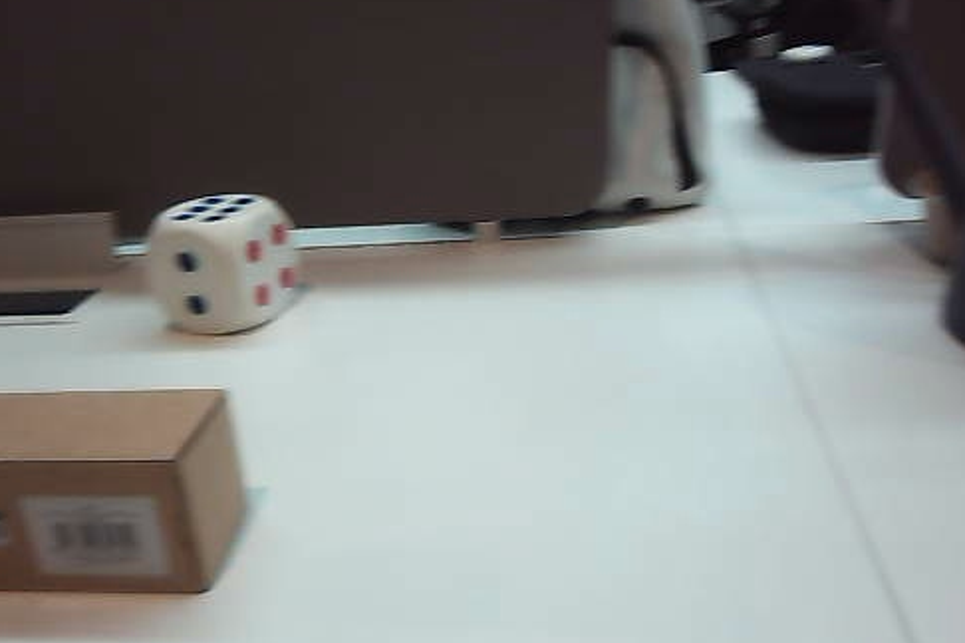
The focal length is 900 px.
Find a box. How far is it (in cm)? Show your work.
Pixel: (4, 491)
Opposite edges: (6, 395), (6, 588)
Size in pixels = 588 − 395 = 193 px
Real size ≈ 8.8 cm
Depth = focal length × real size ÷ size in pixels = 900 × 8.8 ÷ 193 = 41.0 cm
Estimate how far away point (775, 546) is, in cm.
38.1
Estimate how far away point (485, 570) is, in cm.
38.6
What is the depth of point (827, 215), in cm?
74.5
